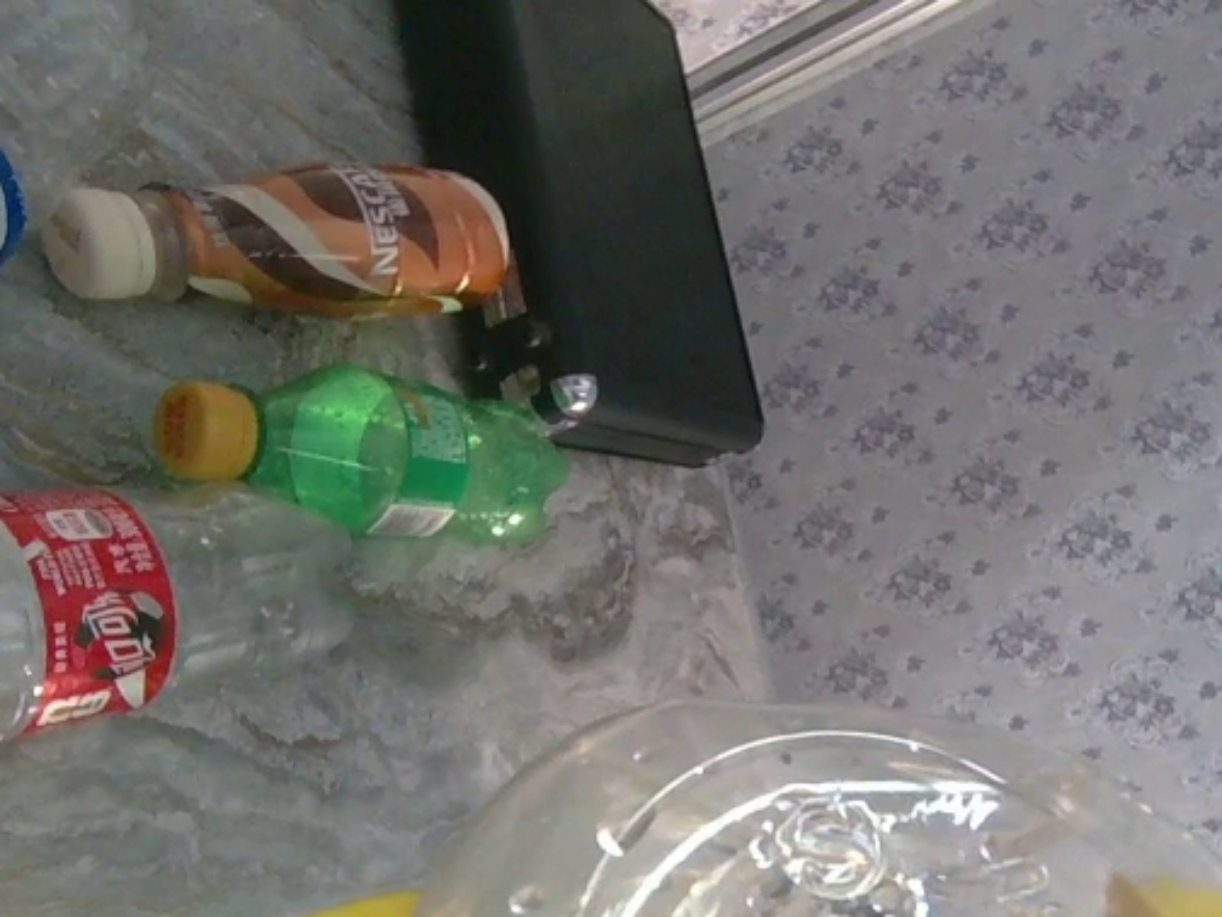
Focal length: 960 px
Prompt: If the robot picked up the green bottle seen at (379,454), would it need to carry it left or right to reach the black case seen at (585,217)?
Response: right

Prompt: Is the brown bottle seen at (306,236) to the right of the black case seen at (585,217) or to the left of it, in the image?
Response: left

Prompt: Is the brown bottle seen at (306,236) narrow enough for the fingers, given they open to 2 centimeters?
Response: nope

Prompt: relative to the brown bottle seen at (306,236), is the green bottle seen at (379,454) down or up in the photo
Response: down

